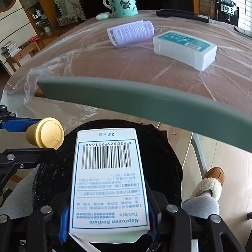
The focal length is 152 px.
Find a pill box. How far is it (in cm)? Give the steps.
Position in the image: (109, 183)
Endpoints: (71, 185), (145, 185)
Apparent size = 145 - 71 = 74 px
Real size: about 4.5 cm
Distance from the camera = focal length * real size / apparent size = 152 * 4.5 / 74 = 9.2 cm
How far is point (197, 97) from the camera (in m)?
0.103
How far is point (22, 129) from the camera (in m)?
0.161
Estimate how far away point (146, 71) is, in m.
0.164
